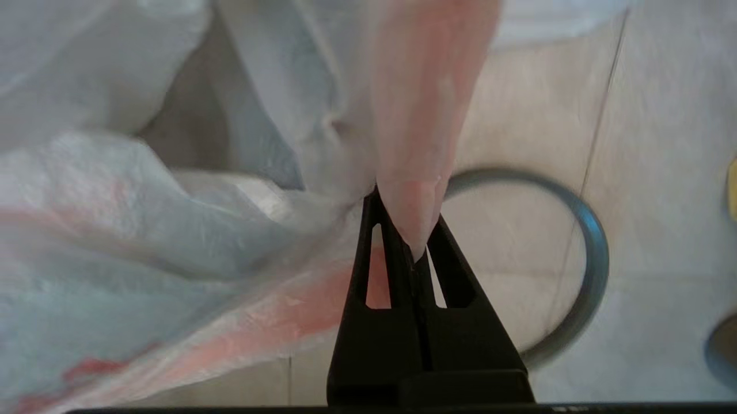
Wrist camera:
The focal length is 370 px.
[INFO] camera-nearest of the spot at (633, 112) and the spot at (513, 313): The spot at (633, 112)
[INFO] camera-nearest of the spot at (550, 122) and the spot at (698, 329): The spot at (550, 122)
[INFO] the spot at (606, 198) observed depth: 0.387m
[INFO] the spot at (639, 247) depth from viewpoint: 0.409m
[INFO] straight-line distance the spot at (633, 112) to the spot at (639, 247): 0.152m
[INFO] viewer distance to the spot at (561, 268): 0.412m
